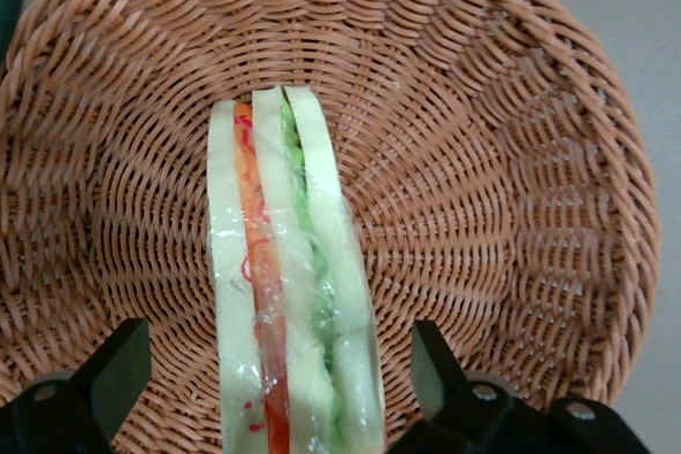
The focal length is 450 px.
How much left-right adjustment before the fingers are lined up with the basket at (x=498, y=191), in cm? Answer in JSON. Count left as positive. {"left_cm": -10.1}
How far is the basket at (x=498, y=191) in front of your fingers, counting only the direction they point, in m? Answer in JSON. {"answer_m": 0.060}
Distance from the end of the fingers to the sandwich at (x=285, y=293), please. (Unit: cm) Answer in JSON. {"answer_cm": 2.8}
